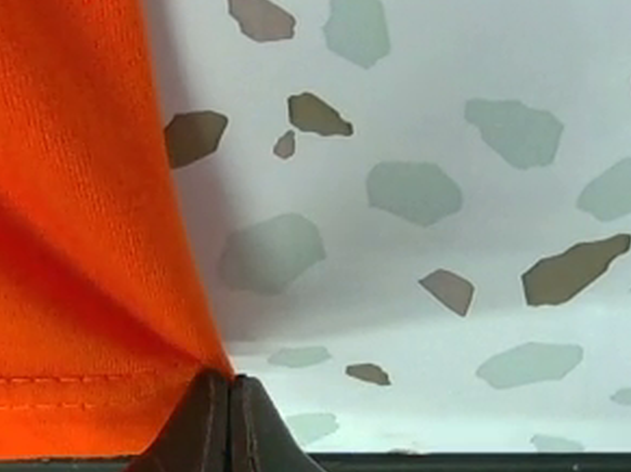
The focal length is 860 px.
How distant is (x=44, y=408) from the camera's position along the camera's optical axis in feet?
0.496

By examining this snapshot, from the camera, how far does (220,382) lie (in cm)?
14.1

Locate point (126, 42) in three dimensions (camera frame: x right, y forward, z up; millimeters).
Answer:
(-24, 107, 24)

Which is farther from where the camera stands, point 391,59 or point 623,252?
point 623,252

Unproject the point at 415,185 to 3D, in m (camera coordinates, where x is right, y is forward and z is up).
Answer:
(0.015, 0.130, 0.007)

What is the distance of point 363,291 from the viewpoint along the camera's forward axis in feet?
0.487

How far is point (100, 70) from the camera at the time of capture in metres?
0.109

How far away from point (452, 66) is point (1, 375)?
0.093 metres

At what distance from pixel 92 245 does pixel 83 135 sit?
0.066 feet

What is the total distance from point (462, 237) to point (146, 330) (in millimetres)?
54

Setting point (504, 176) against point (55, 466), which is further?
point (55, 466)

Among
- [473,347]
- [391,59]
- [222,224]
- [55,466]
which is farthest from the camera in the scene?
[55,466]

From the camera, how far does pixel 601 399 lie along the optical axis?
0.176 metres

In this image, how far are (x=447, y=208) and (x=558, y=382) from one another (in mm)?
57

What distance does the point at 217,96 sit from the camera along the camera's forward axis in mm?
116

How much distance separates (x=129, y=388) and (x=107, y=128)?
0.055 metres

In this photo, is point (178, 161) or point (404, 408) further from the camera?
point (404, 408)

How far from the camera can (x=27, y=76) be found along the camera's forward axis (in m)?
0.109

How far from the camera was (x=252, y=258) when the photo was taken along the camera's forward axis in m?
0.141

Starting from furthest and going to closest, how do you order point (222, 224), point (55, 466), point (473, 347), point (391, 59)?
point (55, 466) > point (473, 347) > point (222, 224) > point (391, 59)

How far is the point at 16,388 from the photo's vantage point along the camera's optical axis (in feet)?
0.487

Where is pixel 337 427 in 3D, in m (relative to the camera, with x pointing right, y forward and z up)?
(0.004, 0.183, -0.041)

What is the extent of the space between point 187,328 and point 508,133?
0.194 ft
